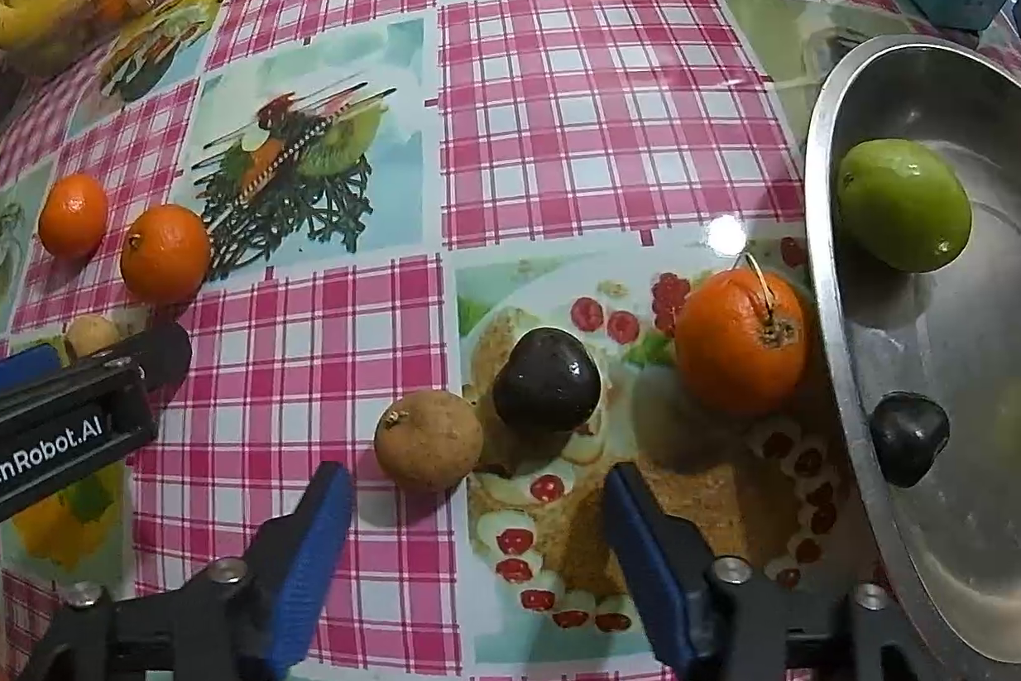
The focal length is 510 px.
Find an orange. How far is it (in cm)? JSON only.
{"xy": [165, 252], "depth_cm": 14.7}
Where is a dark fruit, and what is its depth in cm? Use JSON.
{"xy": [547, 386], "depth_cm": 11.9}
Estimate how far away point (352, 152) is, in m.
0.17
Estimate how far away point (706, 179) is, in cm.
14.5
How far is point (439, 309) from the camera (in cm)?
15.0
